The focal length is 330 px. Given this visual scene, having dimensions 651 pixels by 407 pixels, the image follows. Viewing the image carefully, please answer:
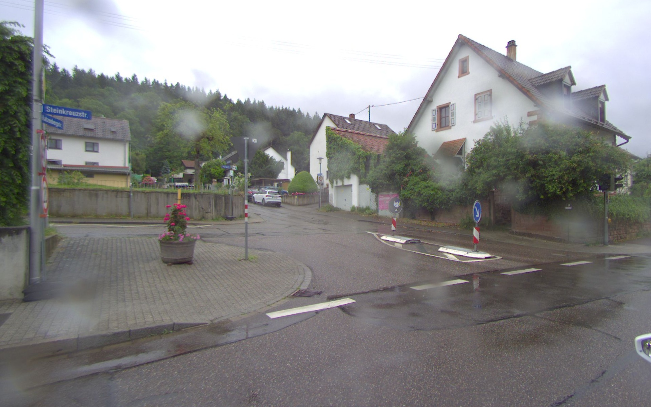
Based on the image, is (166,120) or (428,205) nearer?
(428,205)

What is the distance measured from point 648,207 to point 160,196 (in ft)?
89.4

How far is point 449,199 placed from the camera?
62.9 ft

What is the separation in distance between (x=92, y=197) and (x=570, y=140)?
814 inches

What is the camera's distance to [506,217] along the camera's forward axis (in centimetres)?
1854

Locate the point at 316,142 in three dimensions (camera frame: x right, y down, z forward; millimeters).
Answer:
(-1425, -7559, 41251)

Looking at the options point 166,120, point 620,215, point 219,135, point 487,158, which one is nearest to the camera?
point 487,158

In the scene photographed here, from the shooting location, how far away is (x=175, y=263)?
7341mm

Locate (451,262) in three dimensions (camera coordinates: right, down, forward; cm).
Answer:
(391, 171, 1061)

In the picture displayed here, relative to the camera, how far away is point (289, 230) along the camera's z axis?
13.8 meters

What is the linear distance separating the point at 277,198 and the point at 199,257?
24.6m

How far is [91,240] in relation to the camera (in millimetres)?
8379

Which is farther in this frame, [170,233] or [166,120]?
[166,120]

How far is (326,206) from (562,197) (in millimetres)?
17129

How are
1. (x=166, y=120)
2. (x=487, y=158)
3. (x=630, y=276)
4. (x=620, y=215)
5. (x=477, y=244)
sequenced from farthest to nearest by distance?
(x=166, y=120)
(x=620, y=215)
(x=487, y=158)
(x=477, y=244)
(x=630, y=276)

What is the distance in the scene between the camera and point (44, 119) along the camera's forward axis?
220 inches

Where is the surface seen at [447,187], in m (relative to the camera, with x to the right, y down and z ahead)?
(6.87, -1.05, 19.24)

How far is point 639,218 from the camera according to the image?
64.0 feet

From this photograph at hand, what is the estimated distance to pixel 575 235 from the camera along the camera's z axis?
47.9 ft

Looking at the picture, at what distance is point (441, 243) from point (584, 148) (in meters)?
8.08

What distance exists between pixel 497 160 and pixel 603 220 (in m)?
5.24

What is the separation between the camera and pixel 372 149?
2731 centimetres

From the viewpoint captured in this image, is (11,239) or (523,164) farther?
(523,164)
